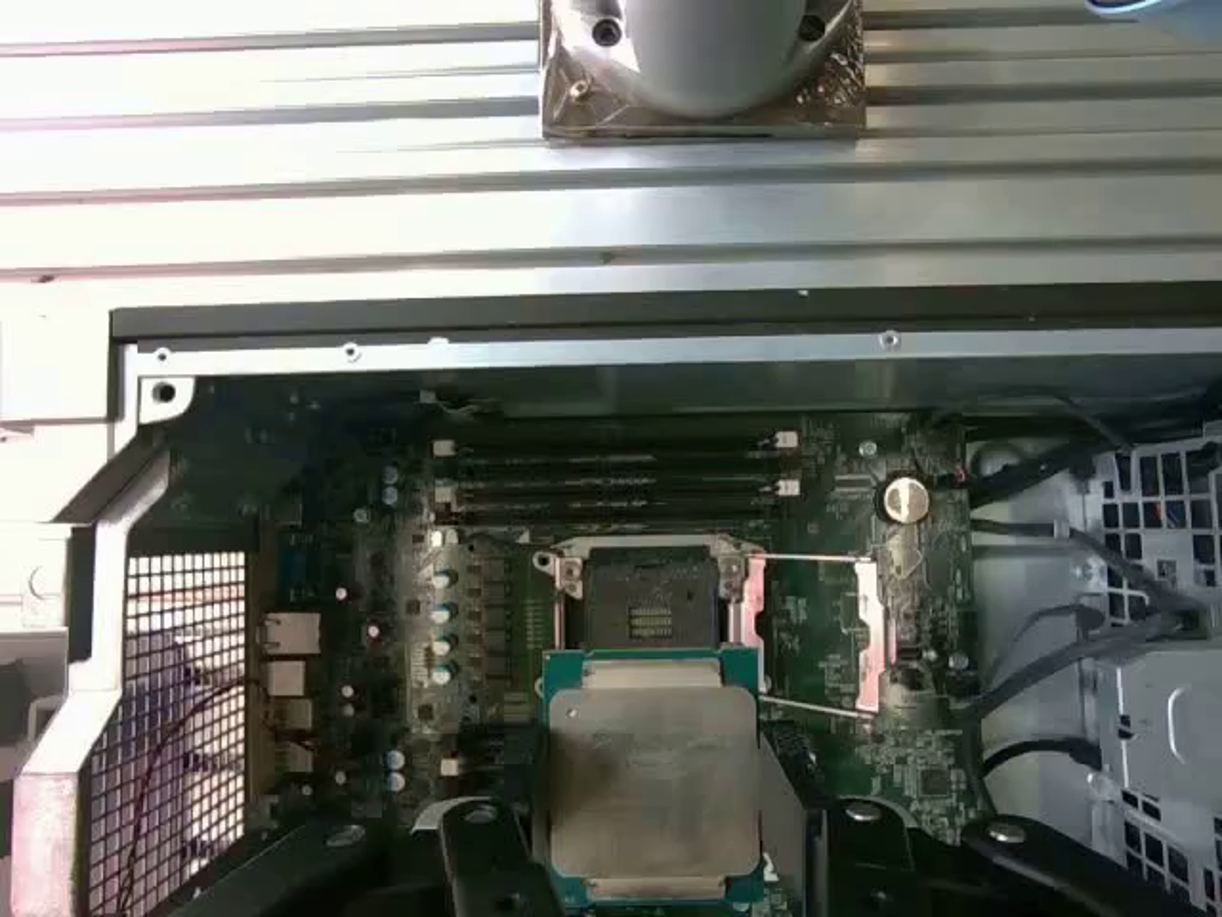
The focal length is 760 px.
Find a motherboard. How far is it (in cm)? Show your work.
Position in the image: (455, 549)
Opposite edges: (279, 607), (974, 629)
Size in the image = sqrt((974 - 279)**2 + (629 - 607)**2) = 695 px
Real size ~ 30.0 cm
Depth = focal length * real size / size in the image = 760 * 30.0 / 695 = 32.8 cm
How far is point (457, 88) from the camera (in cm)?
38.1
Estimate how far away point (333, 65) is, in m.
0.38
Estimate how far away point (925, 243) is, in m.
0.36
